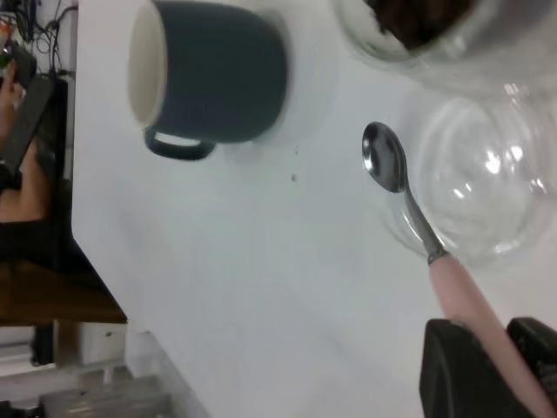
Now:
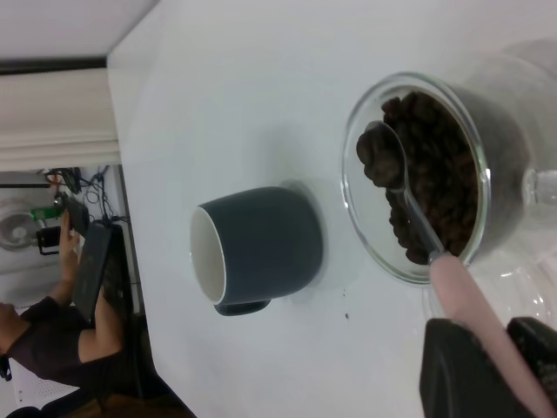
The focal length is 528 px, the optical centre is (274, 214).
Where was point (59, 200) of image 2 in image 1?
[9, 49]
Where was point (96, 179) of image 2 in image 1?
[50, 27]
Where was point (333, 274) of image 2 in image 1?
[289, 129]
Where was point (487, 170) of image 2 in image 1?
out of view
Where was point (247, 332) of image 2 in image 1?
[177, 194]
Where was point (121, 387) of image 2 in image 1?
[38, 256]
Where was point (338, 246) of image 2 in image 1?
[303, 95]
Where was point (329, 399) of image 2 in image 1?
[249, 270]
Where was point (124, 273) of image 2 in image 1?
[61, 134]
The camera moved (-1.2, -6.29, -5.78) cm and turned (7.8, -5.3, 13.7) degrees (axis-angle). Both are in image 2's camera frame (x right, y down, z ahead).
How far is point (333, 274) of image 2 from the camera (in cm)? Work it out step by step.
In image 1: (289, 129)
Lens distortion: small
Without the rotation = (289, 129) rotated by (-7.8, 5.3, -13.7) degrees = (325, 194)
Shift in y = 194 - 274 = -80 px
Pixels from centre = 194 - 214 = -20 px
Depth = (focal length * move down - pixels from centre * move ahead) / shift = (528 * (-6.29) - (-20) * (-5.78)) / (-80) = (-3321.12 - 115.6) / (-80) = -3436.72 / (-80) = 43.0 cm
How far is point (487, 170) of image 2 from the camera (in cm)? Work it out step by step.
In image 1: out of view, so can't triangulate
Estimated depth: about 19.5 cm
